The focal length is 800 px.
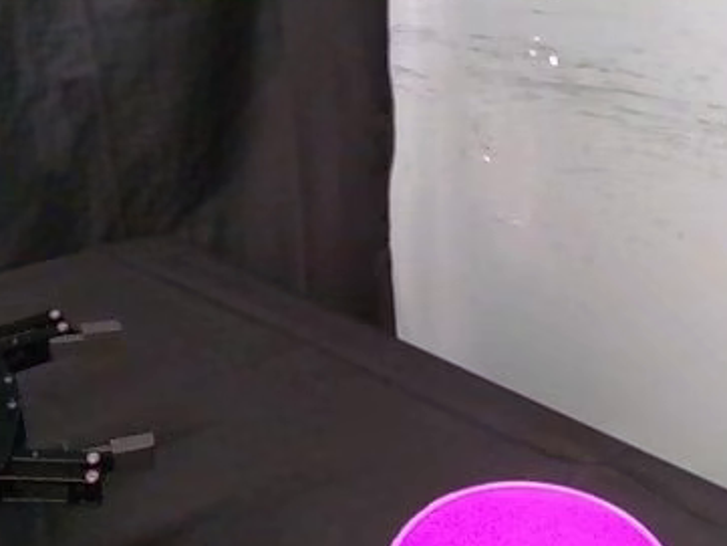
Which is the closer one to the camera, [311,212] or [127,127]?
[127,127]

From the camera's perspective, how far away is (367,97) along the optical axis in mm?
851

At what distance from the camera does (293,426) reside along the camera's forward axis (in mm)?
536

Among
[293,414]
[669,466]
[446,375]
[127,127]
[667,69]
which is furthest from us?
[127,127]

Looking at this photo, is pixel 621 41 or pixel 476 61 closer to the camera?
pixel 621 41

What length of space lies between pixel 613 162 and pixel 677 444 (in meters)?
0.294

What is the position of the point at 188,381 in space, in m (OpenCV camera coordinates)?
(-0.127, 0.081, 0.600)

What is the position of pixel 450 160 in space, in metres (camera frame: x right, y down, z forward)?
(0.100, -0.128, 0.922)

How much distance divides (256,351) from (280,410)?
9.3 cm

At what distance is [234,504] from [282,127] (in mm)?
527

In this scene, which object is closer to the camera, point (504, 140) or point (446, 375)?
point (446, 375)

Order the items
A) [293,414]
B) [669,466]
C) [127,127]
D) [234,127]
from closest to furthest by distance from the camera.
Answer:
1. [669,466]
2. [293,414]
3. [127,127]
4. [234,127]

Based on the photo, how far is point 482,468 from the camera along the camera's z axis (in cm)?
47.7

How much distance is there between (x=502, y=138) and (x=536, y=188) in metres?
0.067

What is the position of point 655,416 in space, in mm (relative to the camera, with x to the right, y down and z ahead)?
(302, 147, 784)

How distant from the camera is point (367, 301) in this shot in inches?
36.26

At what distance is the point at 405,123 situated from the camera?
965mm

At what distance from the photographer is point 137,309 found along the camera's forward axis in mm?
723

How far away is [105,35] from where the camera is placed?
78.8 cm

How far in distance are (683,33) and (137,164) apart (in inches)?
21.05

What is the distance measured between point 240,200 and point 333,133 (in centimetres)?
13.1

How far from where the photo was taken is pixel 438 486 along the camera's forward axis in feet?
1.529

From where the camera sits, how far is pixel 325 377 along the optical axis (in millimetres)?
595
